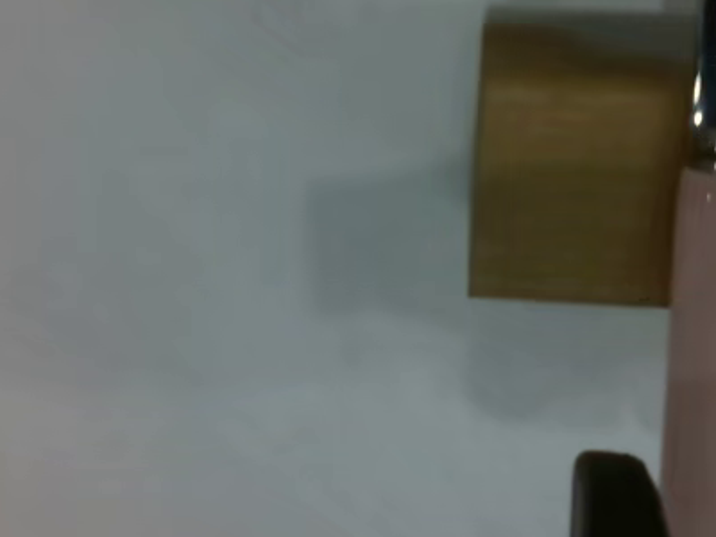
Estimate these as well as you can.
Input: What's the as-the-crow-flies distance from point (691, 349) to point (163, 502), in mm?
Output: 110 millimetres
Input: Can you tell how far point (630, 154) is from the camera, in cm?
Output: 13.8 centimetres
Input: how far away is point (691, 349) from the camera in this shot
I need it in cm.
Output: 13.7 centimetres
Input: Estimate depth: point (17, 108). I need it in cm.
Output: 18.1 centimetres
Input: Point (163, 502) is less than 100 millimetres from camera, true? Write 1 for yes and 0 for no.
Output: 0
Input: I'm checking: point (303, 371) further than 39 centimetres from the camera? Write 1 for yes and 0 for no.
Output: 0
